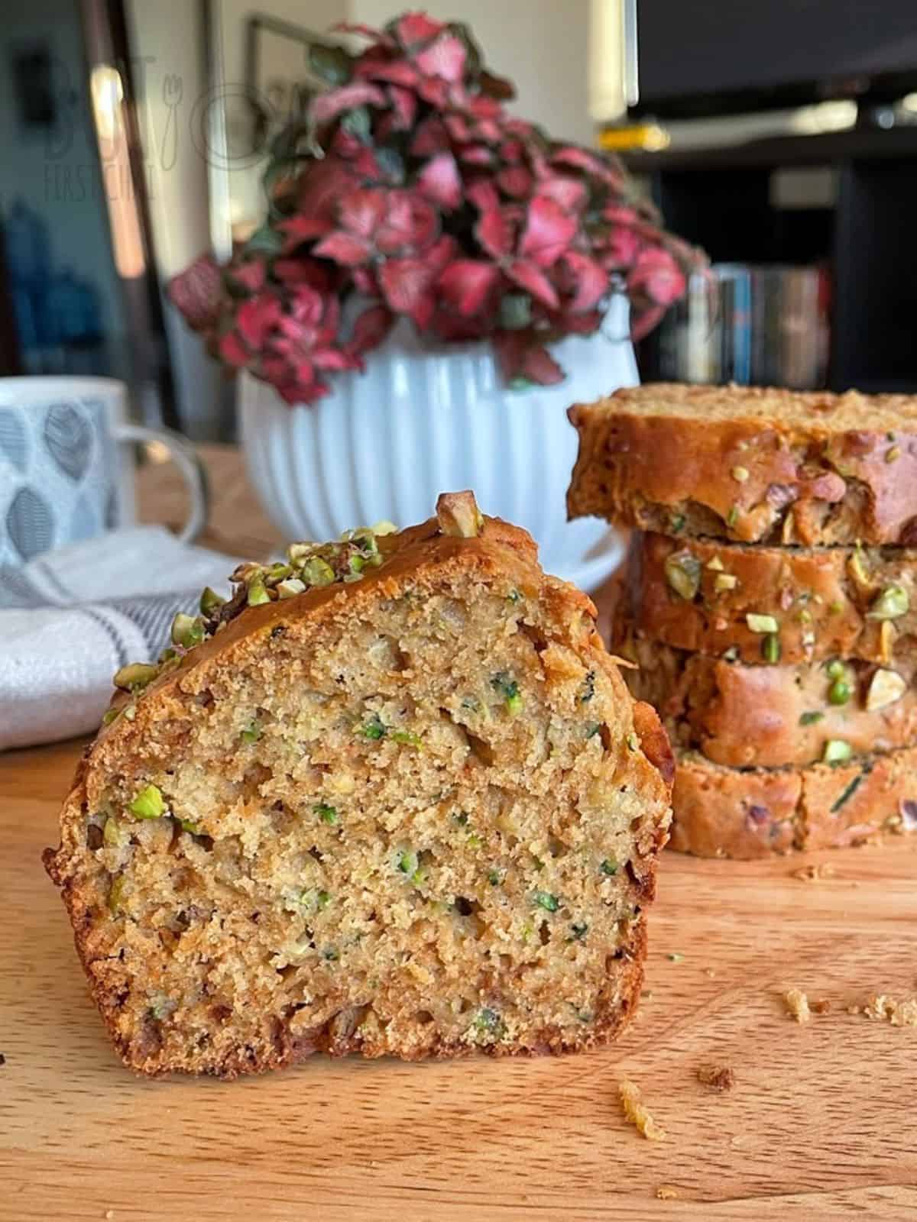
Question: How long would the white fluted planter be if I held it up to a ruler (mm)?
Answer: I make the white fluted planter about 139 millimeters.

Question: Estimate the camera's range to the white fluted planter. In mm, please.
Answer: 608 millimeters or so.

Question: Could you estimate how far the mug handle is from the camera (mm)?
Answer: 705 millimeters.

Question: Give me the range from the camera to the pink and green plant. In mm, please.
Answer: It's about 571 millimeters away.

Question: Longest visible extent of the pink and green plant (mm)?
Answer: I'd put the pink and green plant at 160 millimeters.

